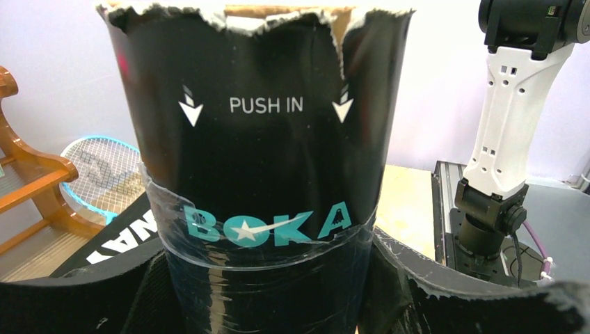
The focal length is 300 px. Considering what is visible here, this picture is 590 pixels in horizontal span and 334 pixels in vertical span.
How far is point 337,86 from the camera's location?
0.184 ft

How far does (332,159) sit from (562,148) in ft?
2.68

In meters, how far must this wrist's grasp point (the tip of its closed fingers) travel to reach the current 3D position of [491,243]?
0.45

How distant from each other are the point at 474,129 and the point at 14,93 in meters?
0.85

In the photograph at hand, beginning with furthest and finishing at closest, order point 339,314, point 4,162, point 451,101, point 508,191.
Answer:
1. point 451,101
2. point 4,162
3. point 508,191
4. point 339,314

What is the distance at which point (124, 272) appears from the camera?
7.5 cm

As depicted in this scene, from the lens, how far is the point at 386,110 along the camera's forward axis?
0.07 metres

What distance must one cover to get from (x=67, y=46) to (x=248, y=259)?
2.302 ft

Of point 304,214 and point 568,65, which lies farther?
point 568,65

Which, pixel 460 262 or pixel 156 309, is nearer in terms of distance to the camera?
pixel 156 309

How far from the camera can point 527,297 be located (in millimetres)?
41

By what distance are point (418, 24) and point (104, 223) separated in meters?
0.72

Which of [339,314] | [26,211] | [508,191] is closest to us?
[339,314]

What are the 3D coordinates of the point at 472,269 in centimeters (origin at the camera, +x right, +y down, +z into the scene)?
(27.0, 15.5, 46.2)

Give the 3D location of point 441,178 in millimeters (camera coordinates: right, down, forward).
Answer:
(336, 20, 704)

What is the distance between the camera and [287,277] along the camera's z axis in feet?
0.24

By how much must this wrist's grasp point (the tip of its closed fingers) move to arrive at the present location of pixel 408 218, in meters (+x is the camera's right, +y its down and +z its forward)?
(0.222, 0.072, 0.441)

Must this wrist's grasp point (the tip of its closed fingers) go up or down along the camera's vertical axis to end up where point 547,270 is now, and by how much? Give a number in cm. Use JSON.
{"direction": "down", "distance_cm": 13.3}

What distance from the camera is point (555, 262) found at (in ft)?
1.58

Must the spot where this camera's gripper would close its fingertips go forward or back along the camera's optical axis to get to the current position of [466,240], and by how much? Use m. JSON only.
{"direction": "forward", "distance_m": 0.335}

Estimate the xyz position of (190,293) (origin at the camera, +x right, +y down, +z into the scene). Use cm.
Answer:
(-2.9, 3.3, 8.0)

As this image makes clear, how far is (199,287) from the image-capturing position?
77mm

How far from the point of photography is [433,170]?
77.6 cm

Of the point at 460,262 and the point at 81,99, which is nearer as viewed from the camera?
the point at 460,262

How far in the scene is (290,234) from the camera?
0.07 m

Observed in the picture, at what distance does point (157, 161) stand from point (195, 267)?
2.8cm

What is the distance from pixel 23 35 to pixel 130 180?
0.989ft
